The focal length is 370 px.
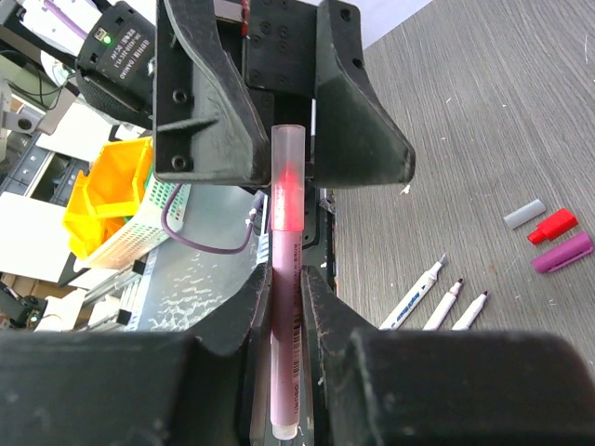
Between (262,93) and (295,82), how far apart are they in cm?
1.9

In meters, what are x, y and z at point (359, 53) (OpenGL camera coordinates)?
(0.033, 0.087, -0.182)

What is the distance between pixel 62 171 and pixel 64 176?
81mm

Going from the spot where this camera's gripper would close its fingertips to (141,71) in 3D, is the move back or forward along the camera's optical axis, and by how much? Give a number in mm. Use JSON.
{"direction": "forward", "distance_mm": 79}

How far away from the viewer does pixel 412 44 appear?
530mm

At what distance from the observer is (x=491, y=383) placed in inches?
1.24

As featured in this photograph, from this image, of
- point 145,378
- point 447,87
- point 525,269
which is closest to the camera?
point 145,378

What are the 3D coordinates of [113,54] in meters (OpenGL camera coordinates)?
(-0.110, 0.107, -0.223)

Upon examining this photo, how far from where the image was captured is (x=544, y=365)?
0.032m

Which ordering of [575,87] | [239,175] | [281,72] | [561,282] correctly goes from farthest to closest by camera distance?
[575,87] → [561,282] → [281,72] → [239,175]

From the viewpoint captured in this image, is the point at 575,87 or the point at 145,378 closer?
the point at 145,378

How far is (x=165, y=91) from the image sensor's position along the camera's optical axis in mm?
158

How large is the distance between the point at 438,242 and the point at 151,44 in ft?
0.962

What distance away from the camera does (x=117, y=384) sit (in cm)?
3.1

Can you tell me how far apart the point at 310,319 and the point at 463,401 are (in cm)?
5.9

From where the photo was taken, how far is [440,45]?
48.5cm

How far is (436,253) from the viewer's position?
35.0 cm

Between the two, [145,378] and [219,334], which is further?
[219,334]

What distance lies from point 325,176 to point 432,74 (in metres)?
0.370

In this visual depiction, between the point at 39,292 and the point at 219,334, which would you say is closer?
the point at 219,334

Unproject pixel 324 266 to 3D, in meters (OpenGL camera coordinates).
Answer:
(0.039, -0.047, -0.443)

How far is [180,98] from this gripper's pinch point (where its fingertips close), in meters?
0.090

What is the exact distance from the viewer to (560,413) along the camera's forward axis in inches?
1.18

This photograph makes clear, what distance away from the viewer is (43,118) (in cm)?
74.3

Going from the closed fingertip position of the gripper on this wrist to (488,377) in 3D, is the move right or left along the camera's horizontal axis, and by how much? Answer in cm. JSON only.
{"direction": "right", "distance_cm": 1.9}

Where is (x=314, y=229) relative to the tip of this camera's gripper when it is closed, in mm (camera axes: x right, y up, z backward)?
(31, 15, -323)

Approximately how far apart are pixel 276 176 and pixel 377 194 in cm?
32.8
